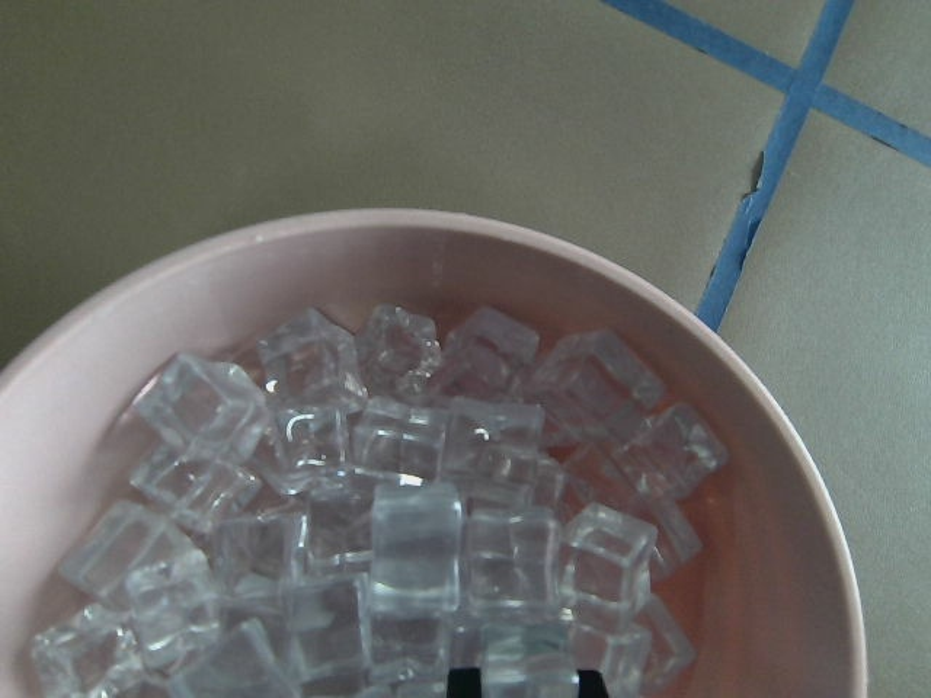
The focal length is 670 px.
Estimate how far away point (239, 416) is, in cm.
17.6
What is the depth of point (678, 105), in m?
0.243
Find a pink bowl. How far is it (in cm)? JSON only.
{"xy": [767, 602], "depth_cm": 16.9}
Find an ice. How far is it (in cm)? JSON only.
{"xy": [415, 519], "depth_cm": 15.6}
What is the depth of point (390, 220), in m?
0.134
